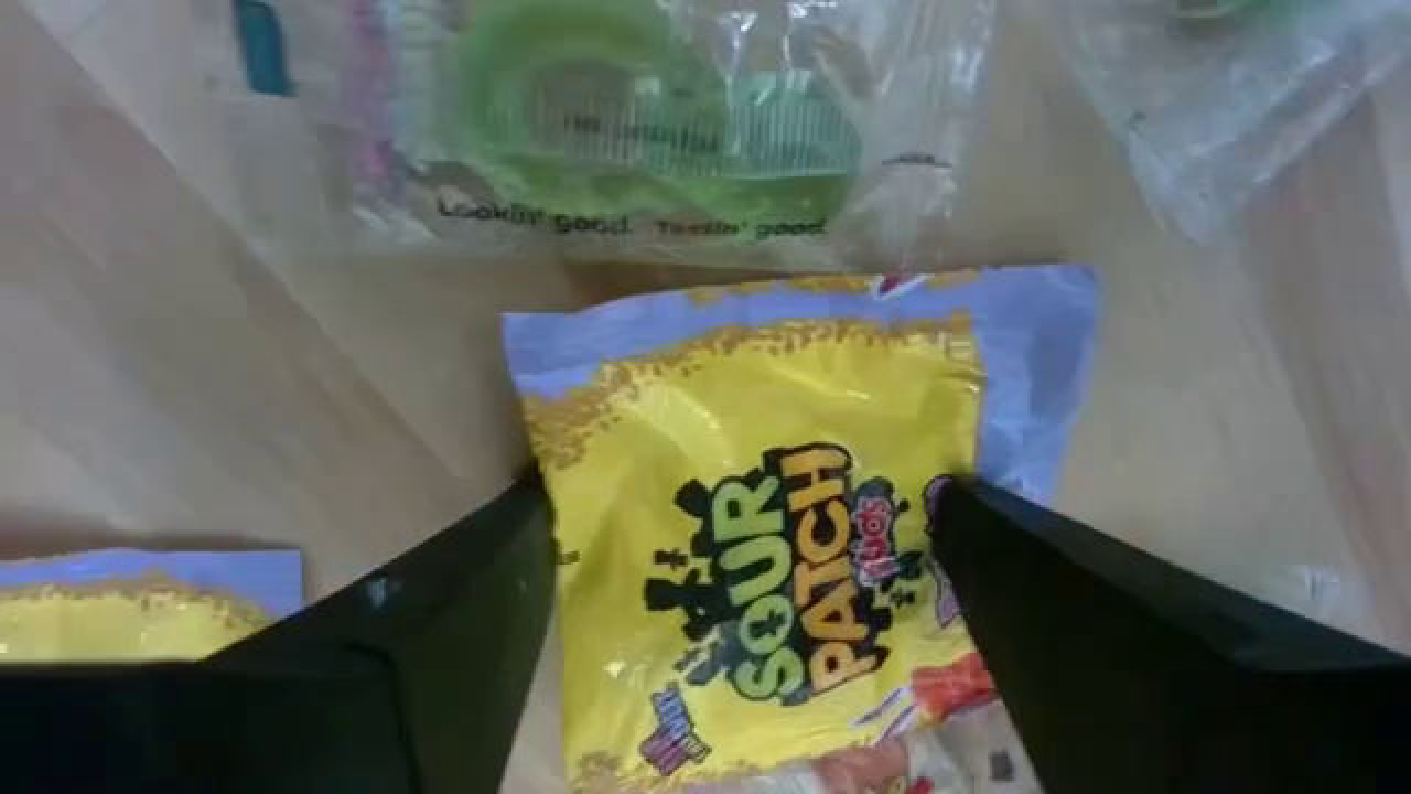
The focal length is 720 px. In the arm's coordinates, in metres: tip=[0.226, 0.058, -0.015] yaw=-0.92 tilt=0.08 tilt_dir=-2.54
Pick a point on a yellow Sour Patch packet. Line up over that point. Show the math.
Yellow Sour Patch packet: at (761, 530)
Where the gripper would land: (772, 516)
Offset right in the picture ~ -0.003 m
Offset up in the picture ~ 0.009 m
Picture right, in the arm's axes = (cos(yaw), sin(yaw)) = (cos(-0.92), sin(-0.92)) = (0.606, -0.796)
Picture up, in the arm's axes = (-sin(yaw), cos(yaw)) = (0.796, 0.606)
Move = offset right * picture right + offset up * picture up = -0.003 * (0.606, -0.796) + 0.009 * (0.796, 0.606) = (0.005, 0.008) m
Target = tip + move = (0.226, 0.058) + (0.005, 0.008) = (0.231, 0.066) m
Length of the move = sqrt(0.005**2 + 0.008**2) = 0.009 m
Lined up to begin with (within 0.02 m)? 0.009 < 0.02, so yes
